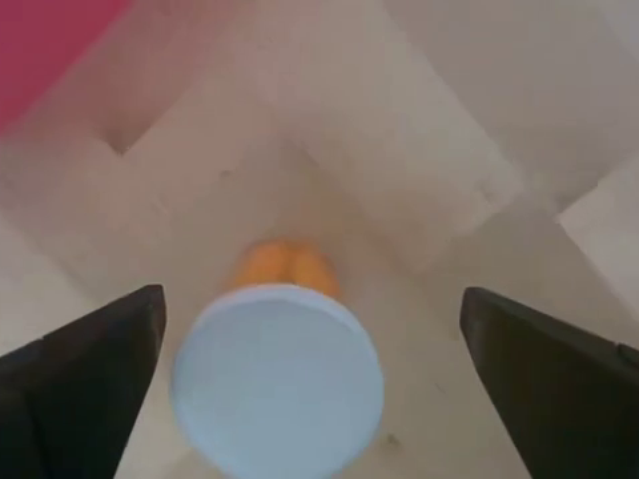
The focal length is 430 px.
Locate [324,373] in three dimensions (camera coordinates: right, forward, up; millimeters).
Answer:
(1, 90, -28)

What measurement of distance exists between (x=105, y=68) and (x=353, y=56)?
0.083 m

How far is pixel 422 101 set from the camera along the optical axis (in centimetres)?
14.4

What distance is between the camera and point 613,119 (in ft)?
0.480

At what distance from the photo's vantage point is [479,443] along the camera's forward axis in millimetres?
170

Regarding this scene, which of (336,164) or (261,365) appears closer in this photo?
(261,365)

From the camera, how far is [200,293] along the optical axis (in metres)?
0.155

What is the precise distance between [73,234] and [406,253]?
120 millimetres

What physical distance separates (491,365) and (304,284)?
5.1cm

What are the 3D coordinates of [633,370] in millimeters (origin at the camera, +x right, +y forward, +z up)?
(49, 72, -21)

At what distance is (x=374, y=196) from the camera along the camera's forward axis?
0.490 ft

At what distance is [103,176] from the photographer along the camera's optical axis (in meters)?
0.146

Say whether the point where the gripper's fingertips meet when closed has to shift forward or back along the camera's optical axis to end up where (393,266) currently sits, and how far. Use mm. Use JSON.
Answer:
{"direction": "forward", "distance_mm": 45}

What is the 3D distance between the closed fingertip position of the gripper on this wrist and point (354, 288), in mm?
48

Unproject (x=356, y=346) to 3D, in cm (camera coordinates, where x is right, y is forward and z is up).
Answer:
(0.7, 9.0, -2.2)

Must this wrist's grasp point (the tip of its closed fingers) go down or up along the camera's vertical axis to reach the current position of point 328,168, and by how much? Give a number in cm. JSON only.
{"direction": "up", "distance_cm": 4.2}

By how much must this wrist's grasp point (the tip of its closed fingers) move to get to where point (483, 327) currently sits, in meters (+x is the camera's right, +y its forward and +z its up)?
(0.041, 0.001, -0.004)

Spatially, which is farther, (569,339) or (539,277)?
(539,277)

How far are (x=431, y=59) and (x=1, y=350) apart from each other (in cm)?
19.2

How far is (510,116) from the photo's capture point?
145 millimetres

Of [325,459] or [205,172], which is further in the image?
[205,172]

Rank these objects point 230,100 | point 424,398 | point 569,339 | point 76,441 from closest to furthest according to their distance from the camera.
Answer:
point 76,441
point 569,339
point 230,100
point 424,398

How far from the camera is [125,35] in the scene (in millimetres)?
137

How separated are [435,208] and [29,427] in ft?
0.425

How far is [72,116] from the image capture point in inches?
5.59

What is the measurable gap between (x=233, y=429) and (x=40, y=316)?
0.362ft

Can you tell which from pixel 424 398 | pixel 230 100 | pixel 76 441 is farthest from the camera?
pixel 424 398
